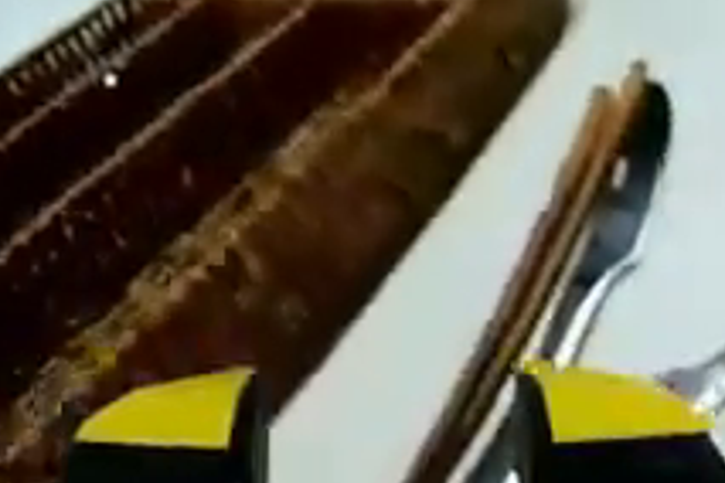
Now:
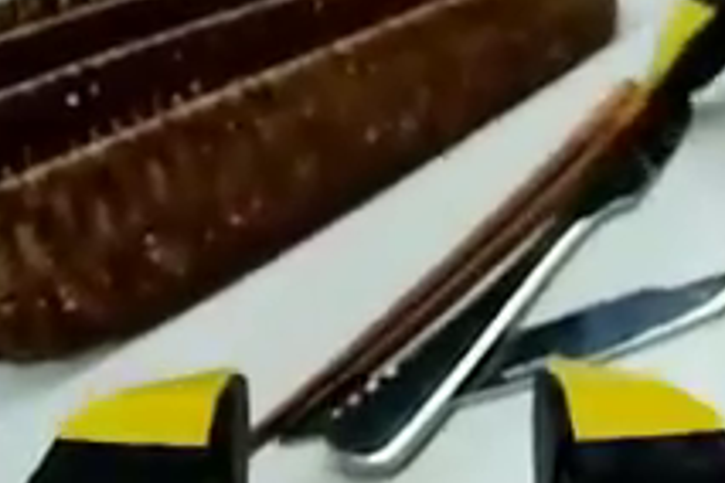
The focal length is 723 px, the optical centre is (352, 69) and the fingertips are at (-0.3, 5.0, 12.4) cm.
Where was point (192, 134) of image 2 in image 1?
[170, 332]
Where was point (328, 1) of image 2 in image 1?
[264, 67]
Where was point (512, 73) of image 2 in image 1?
[475, 115]
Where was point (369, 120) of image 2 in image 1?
[341, 228]
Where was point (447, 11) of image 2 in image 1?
[396, 86]
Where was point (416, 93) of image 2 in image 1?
[383, 182]
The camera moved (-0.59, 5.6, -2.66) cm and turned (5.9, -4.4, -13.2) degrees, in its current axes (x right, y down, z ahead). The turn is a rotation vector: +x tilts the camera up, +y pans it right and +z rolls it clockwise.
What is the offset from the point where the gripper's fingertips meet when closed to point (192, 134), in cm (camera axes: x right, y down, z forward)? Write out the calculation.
Same point in image 1: (170, 332)
Lens distortion: significant, but it mostly cancels in the depth
With the camera's turn undone = (170, 332) rotated by (-5.9, 4.4, 13.2) degrees = (157, 369)
Parallax in y = 369 - 134 = 235 px
Pixels from centre = 369 - 69 = 300 px
Depth = (focal length * move down - pixels from centre * move ahead) / parallax = (723 * 5.6 - 300 * (-2.66)) / 235 = (4048.8 - (-798)) / 235 = 4846.8 / 235 = 20.6 cm
Right of the camera = (x - centre x) * depth / focal length = (192 - 352) * 20.6 / 723 = -4.6 cm
Down from the camera = (y - centre y) * depth / focal length = (134 - 69) * 20.6 / 723 = 1.9 cm
From the fingertips = (right, down, depth) - fingertips = (-4.6, 1.9, 20.6) - (-0.3, 5.0, 12.4) = (-4.3, -3.1, 8.2) cm
If I closed now, would that point be between the fingertips? no
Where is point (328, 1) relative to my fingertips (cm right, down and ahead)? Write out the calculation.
Same point in image 1: (264, 67)
Lens distortion: small
With the camera's turn undone = (264, 67) rotated by (-5.9, 4.4, 13.2) degrees = (314, 127)
Parallax in y = 127 - 1 = 126 px
Pixels from centre = 127 - 69 = 58 px
Depth = (focal length * move down - pixels from centre * move ahead) / parallax = (723 * 5.6 - 58 * (-2.66)) / 126 = (4048.8 - (-154.28)) / 126 = 4203.08 / 126 = 33.4 cm
Right of the camera = (x - centre x) * depth / focal length = (328 - 352) * 33.4 / 723 = -1.1 cm
Down from the camera = (y - centre y) * depth / focal length = (1 - 69) * 33.4 / 723 = -3.1 cm
From the fingertips = (right, down, depth) - fingertips = (-1.1, -3.1, 33.4) - (-0.3, 5.0, 12.4) = (-0.8, -8.1, 21.0) cm
If I closed now, would that point be between the fingertips? no
